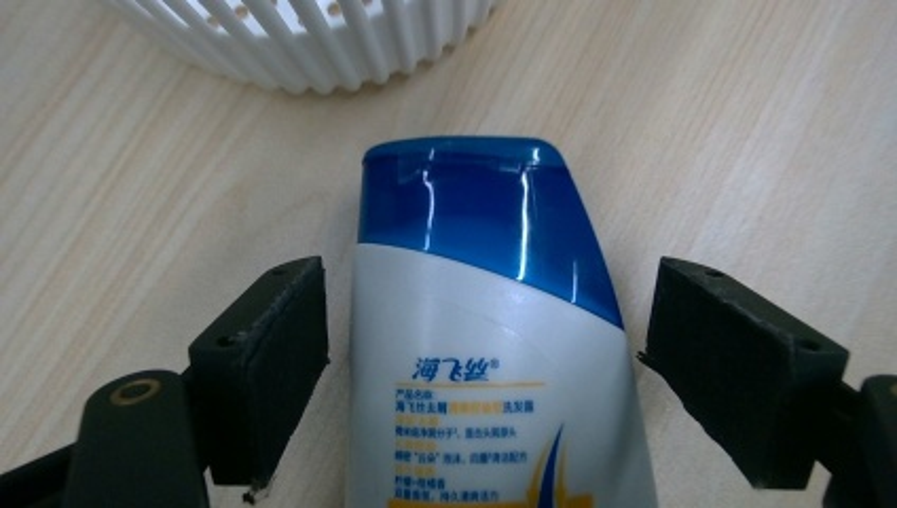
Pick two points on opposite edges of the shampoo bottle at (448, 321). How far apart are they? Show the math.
True span: about 5.1 cm
Opposite edges: (352, 321), (620, 321)
Span in the image = 620 - 352 = 268 px
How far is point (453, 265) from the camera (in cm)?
8.1
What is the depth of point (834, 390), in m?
0.06
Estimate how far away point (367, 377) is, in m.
0.08
